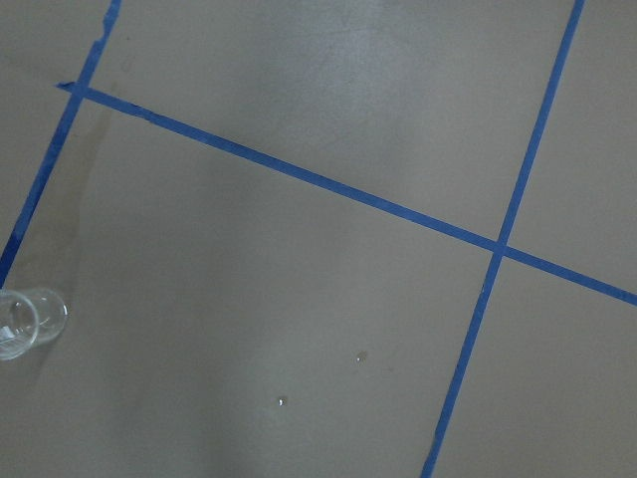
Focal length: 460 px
straight-line distance the surface at column 287, row 317 to the surface at column 394, row 304 - 9.9 cm
viewer distance to the surface at column 287, row 317 - 40.7 cm
the surface at column 403, row 396 z-depth - 41.8 cm
range to the surface at column 200, row 112 - 40.4 cm
distance camera to the surface at column 578, row 455 - 43.8 cm
